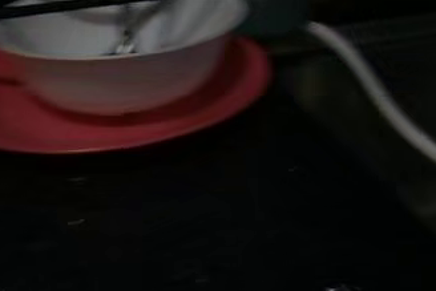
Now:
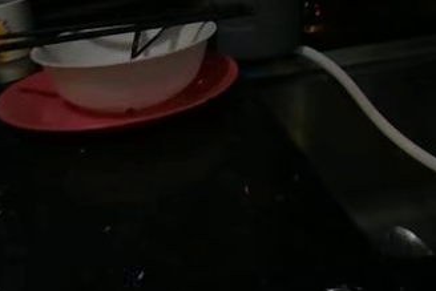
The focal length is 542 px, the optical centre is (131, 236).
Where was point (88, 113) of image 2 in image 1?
[70, 118]
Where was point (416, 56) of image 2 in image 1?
[434, 35]
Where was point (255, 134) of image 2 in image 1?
[315, 159]
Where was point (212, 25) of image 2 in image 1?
[237, 3]
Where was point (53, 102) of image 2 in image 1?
[15, 95]
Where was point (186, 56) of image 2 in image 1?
[208, 47]
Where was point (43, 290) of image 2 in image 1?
out of view
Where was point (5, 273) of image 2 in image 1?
out of view
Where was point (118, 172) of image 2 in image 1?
[143, 221]
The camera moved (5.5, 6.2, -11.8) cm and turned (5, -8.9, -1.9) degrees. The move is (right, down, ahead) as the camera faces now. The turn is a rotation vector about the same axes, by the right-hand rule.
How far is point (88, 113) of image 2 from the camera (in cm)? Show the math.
In image 1: (70, 118)
Lens distortion: small
Corrected for the turn = (70, 118) rotated by (-5, 8.9, 1.9) degrees = (158, 167)
Parallax in x = 158 - 88 = 70 px
Pixels from centre = 158 - 131 = 27 px
Depth = (focal length * move right - pixels from centre * move ahead) / parallax = (542 * 5.5 - 27 * (-11.8)) / 70 = (2981 - (-318.6)) / 70 = 3299.6 / 70 = 47.1 cm
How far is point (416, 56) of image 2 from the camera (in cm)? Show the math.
In image 1: (434, 35)
Lens distortion: small
Corrected for the turn = (434, 35) rotated by (-5, 8.9, 1.9) degrees = (551, 81)
Parallax in x = 551 - 416 = 135 px
Pixels from centre = 551 - 131 = 420 px
Depth = (focal length * move right - pixels from centre * move ahead) / parallax = (542 * 5.5 - 420 * (-11.8)) / 135 = (2981 - (-4956)) / 135 = 7937 / 135 = 58.8 cm
